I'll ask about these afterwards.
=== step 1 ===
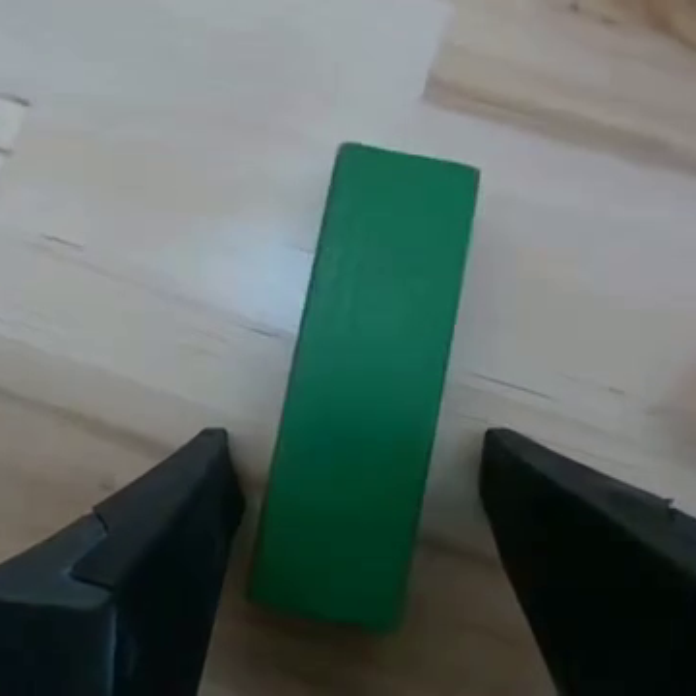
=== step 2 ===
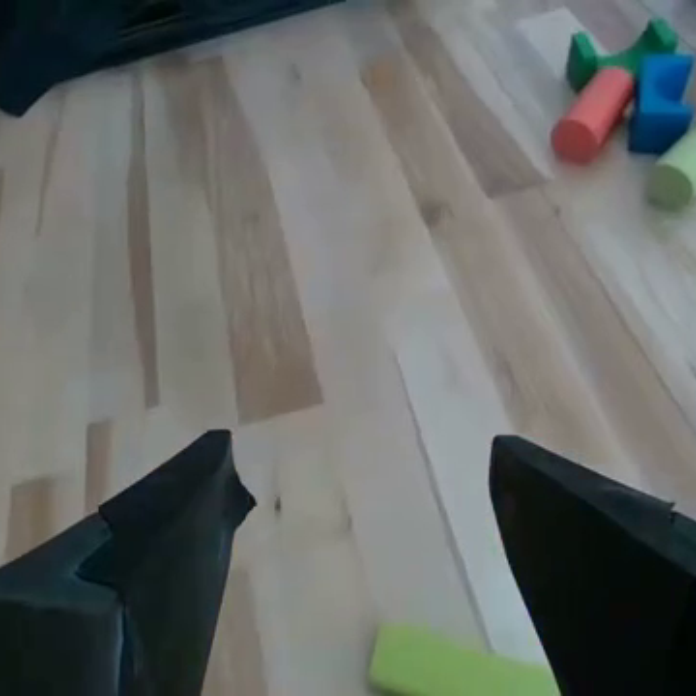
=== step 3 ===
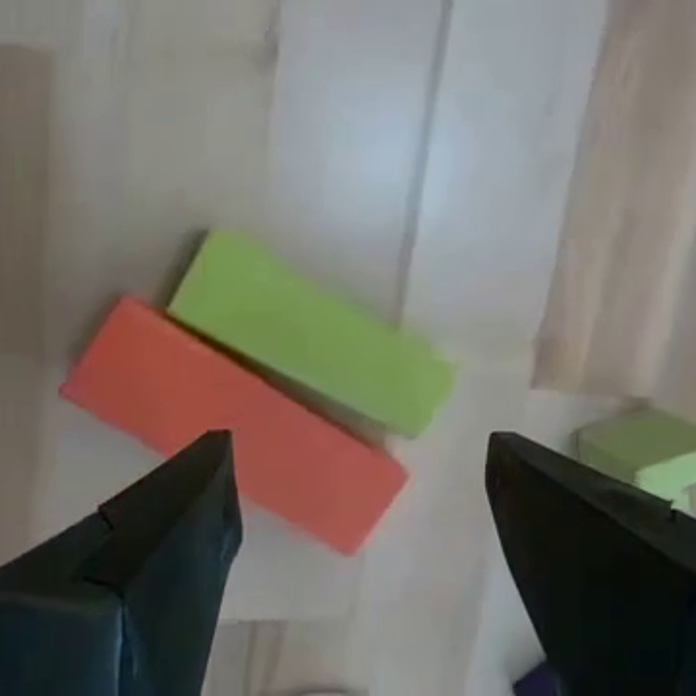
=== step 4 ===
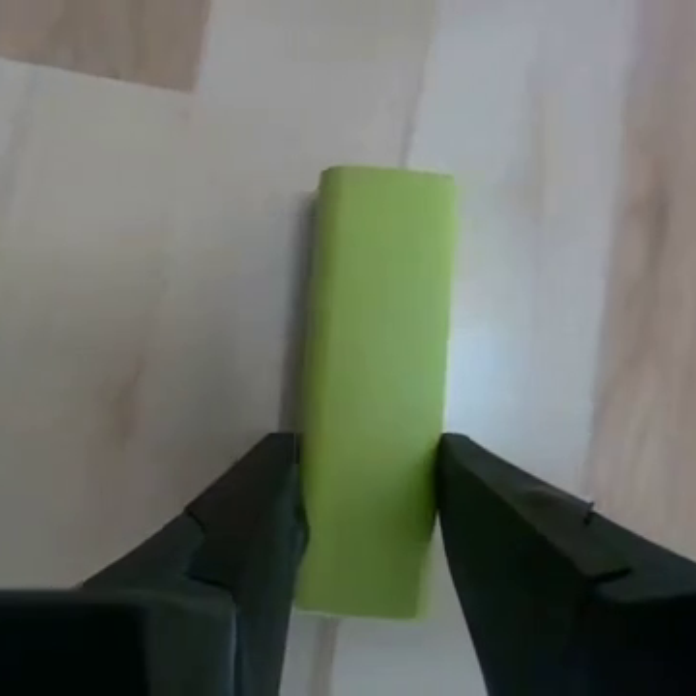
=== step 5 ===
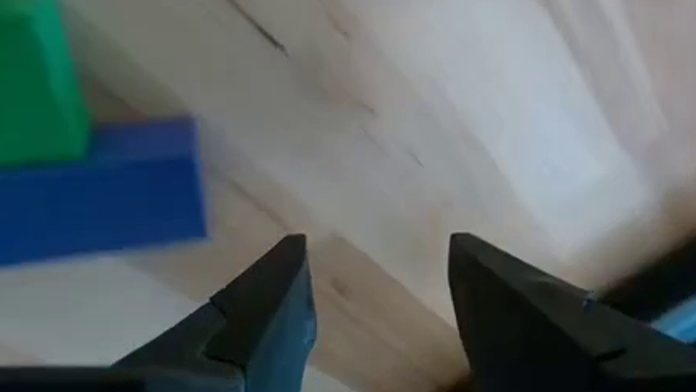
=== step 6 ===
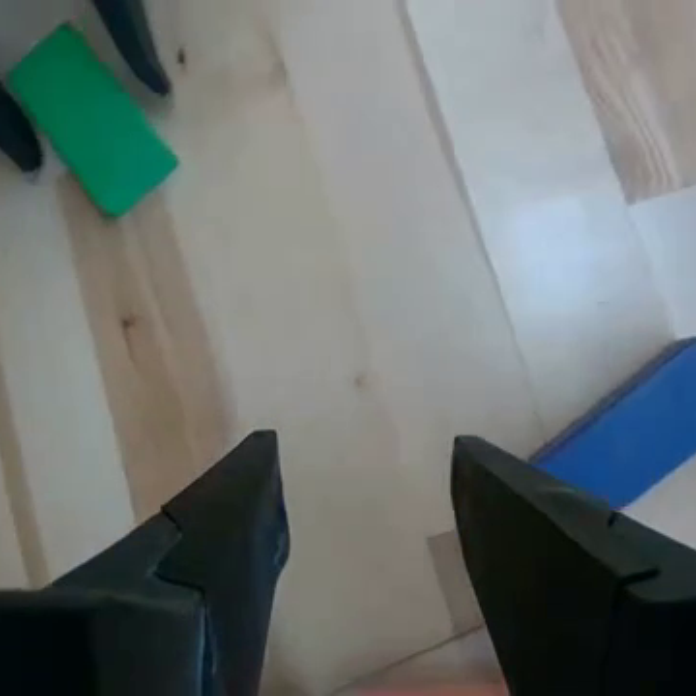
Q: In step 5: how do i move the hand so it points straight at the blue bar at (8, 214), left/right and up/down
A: You'd go 71 mm left and 14 mm up.
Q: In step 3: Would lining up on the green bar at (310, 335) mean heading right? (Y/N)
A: N
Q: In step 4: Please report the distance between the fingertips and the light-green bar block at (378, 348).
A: 19 mm.
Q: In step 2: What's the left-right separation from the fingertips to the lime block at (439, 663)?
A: That's 39 mm right.
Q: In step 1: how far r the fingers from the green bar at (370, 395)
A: 25 mm.
